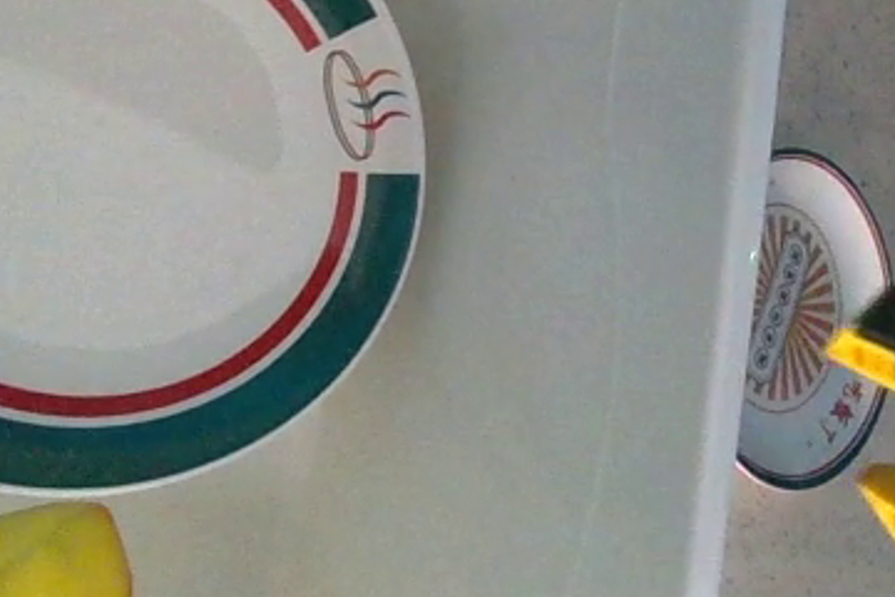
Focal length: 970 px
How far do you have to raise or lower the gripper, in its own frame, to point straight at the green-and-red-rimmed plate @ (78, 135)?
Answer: 3.0 cm down
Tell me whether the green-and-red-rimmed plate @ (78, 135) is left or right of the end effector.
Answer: left
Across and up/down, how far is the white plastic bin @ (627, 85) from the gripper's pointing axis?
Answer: 0.6 cm right; 2.0 cm down
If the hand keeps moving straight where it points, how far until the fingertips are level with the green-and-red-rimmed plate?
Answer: 17.4 cm
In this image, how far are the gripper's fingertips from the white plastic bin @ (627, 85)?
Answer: 19.1 cm
